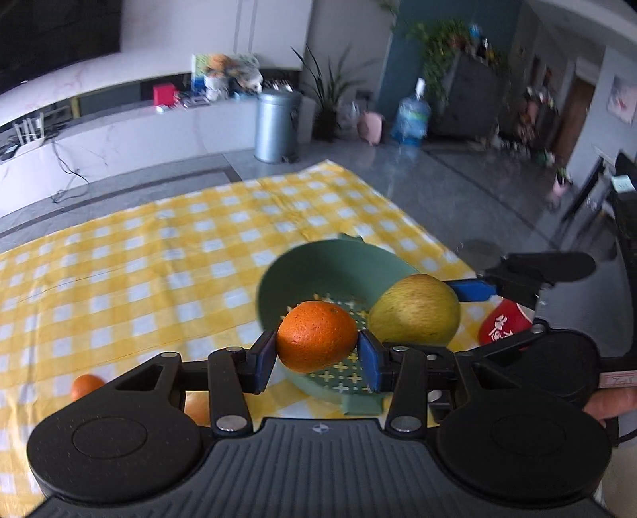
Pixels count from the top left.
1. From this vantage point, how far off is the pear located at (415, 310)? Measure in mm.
The depth is 171 mm.
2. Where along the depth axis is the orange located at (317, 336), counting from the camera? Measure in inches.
That's 5.3 in.
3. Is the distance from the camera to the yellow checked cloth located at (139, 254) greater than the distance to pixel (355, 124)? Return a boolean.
False
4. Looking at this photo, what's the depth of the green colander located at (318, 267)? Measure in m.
Approximately 0.364 m.
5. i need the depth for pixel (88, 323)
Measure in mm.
It's 291 mm away.
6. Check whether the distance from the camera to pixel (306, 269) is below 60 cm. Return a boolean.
True
